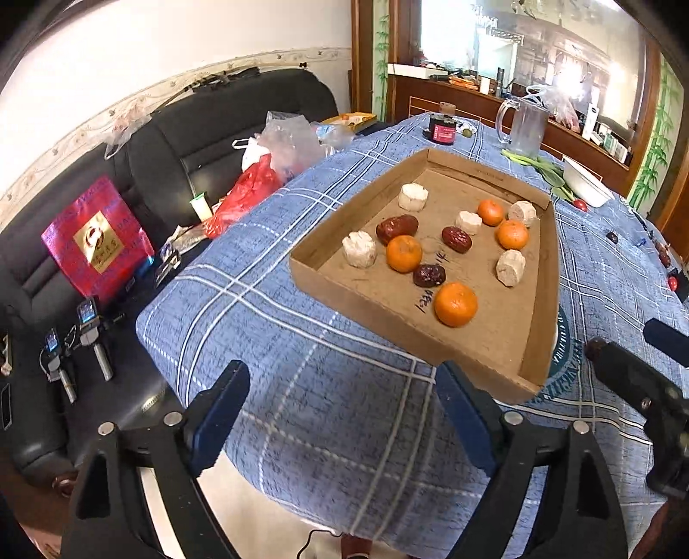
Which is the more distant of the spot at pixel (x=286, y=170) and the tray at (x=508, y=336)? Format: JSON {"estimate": "spot at pixel (x=286, y=170)"}
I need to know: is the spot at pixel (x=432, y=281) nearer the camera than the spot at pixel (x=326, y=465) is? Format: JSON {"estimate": false}
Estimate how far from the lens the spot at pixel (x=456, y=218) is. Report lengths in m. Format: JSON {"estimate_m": 0.282}
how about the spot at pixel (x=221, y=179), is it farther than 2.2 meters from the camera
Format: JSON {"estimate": false}
